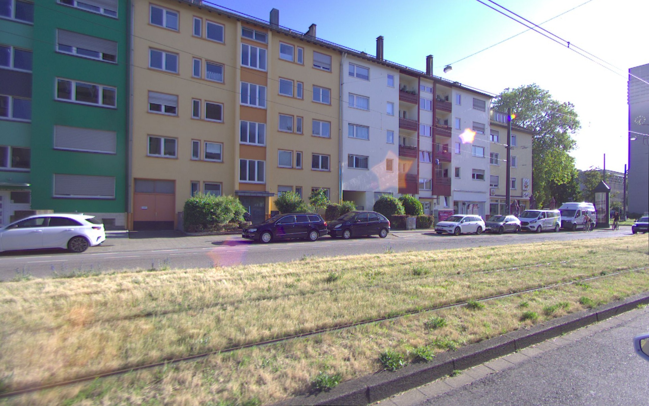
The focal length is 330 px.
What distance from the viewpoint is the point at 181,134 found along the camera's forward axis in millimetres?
23471

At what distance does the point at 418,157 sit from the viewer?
126 feet

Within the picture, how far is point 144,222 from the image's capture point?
22.5m

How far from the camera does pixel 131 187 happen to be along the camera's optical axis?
22.0m

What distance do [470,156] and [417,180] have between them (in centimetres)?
761

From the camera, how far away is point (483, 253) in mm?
9790

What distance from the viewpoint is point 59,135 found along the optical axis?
2009 cm

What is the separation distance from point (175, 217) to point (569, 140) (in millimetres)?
54692

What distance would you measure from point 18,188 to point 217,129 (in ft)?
39.5

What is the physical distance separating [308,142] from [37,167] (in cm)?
1819

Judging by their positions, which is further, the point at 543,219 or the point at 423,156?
the point at 423,156

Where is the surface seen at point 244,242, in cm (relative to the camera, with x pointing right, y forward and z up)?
(-405, 1630, -172)

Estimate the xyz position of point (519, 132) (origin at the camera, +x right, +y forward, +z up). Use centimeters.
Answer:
(2698, 4661, 985)

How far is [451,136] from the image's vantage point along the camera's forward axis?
126 ft

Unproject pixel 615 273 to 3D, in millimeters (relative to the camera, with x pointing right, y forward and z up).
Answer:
(6248, 7217, -1407)

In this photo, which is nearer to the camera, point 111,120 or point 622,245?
point 622,245

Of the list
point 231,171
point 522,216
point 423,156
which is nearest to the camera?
point 231,171

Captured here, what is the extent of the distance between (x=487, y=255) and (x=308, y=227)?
10679mm

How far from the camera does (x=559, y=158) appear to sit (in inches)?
2089

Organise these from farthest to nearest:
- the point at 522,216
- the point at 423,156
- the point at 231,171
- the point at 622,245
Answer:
the point at 423,156
the point at 522,216
the point at 231,171
the point at 622,245

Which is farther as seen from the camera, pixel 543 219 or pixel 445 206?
pixel 445 206

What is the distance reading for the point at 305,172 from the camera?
93.7 feet

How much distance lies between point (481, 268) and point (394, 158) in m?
27.4
